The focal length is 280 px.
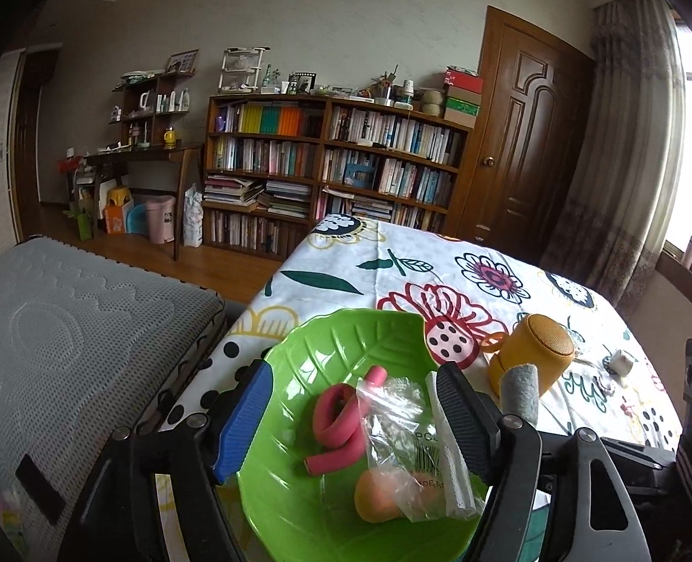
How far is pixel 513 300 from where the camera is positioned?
0.41 metres

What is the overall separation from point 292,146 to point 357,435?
1706mm

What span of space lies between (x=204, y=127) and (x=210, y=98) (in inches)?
13.51

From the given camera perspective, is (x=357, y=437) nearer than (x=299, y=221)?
Yes

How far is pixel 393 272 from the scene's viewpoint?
16.67 inches

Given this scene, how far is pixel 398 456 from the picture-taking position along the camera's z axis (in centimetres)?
14.8

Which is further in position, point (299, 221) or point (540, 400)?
point (299, 221)

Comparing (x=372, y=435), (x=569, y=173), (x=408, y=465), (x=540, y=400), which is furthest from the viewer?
(x=569, y=173)

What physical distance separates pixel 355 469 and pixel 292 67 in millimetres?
1975

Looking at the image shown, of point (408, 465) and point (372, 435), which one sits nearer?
point (408, 465)

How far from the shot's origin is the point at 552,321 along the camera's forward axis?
23.2 centimetres

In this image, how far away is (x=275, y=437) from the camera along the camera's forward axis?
168 mm

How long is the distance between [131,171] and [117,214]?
0.46 m

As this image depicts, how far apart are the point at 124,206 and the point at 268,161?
1.42m

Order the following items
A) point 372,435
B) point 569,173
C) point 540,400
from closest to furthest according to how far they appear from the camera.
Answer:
point 372,435 → point 540,400 → point 569,173

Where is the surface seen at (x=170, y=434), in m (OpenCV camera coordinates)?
(-0.053, 0.046, 0.064)

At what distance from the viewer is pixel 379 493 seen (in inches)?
5.06

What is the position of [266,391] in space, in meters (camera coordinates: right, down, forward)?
(-0.032, 0.043, 0.102)

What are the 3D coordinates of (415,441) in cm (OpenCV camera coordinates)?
(4.4, 10.4, 15.7)

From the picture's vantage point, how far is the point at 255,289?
156.0 cm

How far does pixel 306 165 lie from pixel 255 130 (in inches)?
16.76

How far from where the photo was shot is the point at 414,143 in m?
1.45

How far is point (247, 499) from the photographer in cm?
11.1
